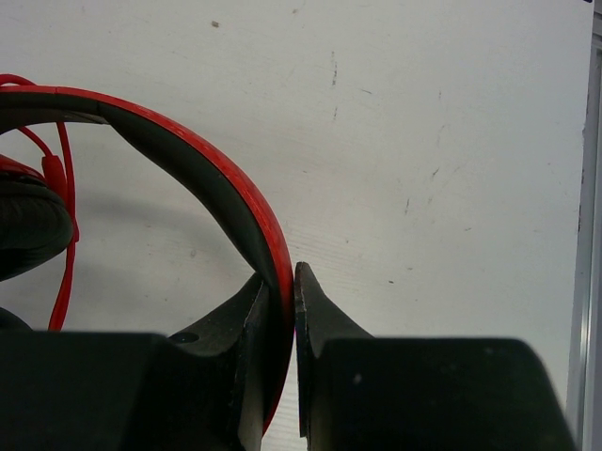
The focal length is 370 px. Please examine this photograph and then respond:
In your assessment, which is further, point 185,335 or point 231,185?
point 231,185

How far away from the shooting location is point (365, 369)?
3.3 centimetres

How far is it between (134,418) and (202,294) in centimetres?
25.8

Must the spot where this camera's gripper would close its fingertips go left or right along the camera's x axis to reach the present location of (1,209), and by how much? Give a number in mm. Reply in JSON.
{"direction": "left", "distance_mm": 94}

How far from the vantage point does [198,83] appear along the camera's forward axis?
30.3cm

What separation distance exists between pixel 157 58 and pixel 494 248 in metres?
0.34

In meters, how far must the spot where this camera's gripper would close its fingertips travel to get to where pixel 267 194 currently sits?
0.16

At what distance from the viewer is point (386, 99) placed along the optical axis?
339 millimetres

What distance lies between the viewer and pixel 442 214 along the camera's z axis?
0.34 meters

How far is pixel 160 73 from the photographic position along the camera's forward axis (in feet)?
0.98

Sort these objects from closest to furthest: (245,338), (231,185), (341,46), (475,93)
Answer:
1. (245,338)
2. (231,185)
3. (341,46)
4. (475,93)

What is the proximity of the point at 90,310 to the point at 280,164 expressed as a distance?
18.2 cm

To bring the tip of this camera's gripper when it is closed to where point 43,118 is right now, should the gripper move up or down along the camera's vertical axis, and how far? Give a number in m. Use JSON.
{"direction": "up", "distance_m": 0.055}

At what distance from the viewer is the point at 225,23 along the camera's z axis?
1.034 ft

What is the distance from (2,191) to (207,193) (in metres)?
0.07

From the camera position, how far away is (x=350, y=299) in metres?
0.31

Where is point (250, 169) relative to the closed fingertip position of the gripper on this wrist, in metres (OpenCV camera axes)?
(-0.035, -0.067, 0.154)

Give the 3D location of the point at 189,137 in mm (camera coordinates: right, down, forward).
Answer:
(-35, -30, 116)

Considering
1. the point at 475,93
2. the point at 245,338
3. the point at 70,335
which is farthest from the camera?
the point at 475,93

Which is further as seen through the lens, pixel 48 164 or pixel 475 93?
pixel 475 93

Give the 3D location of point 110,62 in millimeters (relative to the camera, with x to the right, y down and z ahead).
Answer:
(-152, -134, 290)

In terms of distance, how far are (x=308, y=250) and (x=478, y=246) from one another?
16.1 cm

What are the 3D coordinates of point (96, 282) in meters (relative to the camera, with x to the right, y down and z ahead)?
(-0.150, 0.038, 0.268)

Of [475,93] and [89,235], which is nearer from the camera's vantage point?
[89,235]

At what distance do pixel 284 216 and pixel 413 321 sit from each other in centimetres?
14.3

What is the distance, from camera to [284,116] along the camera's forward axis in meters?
0.32

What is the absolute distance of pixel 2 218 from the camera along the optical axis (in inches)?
4.80
